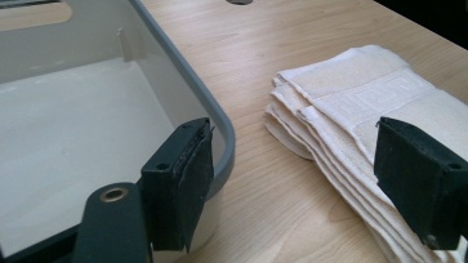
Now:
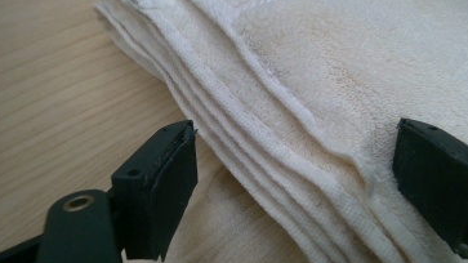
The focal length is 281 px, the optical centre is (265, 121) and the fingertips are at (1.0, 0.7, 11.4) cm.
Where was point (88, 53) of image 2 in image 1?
[253, 133]
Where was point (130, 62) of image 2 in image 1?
[275, 141]
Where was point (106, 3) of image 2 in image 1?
[277, 112]
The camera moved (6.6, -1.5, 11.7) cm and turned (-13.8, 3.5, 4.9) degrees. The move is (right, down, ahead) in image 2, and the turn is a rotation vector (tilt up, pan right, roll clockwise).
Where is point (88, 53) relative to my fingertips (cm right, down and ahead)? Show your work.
In image 1: (253, 133)
Lens distortion: small
With the camera's turn undone = (253, 133) rotated by (13.8, -3.5, -4.9) degrees = (233, 66)
Disparity in x = 233 − 88 = 145 px
Pixels from centre = 233 − 265 = -32 px
Depth = (focal length × move right − pixels from centre × move ahead) ÷ disparity = (281 × 6.6 − (-32) × 11.7) ÷ 145 = (1854.6 − (-374.4)) ÷ 145 = 2229 ÷ 145 = 15.4 cm
Right of the camera ≈ -9.9 cm
Down from the camera ≈ -3.7 cm
Offset = (right, down, depth) − fingertips = (-9.9, -3.7, 15.4) − (1.0, 0.7, 11.4) = (-10.9, -4.4, 4.0) cm
Would the fingertips close on that exact spot? no
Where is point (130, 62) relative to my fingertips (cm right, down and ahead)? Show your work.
In image 1: (275, 141)
Lens distortion: small
With the camera's turn undone = (275, 141) rotated by (13.8, -3.5, -4.9) degrees = (257, 73)
Disparity in x = 257 − 130 = 127 px
Pixels from centre = 257 − 265 = -8 px
Depth = (focal length × move right − pixels from centre × move ahead) ÷ disparity = (281 × 6.6 − (-8) × 11.7) ÷ 127 = (1854.6 − (-93.6)) ÷ 127 = 1948.2 ÷ 127 = 15.3 cm
Right of the camera = (x − centre x) × depth ÷ focal length = (130 − 265) × 15.3 ÷ 281 = -7.4 cm
Down from the camera = (y − centre y) × depth ÷ focal length = (62 − 121) × 15.3 ÷ 281 = -3.2 cm
Offset = (right, down, depth) − fingertips = (-7.4, -3.2, 15.3) − (1.0, 0.7, 11.4) = (-8.4, -3.9, 3.9) cm
Would the fingertips close on that exact spot? no
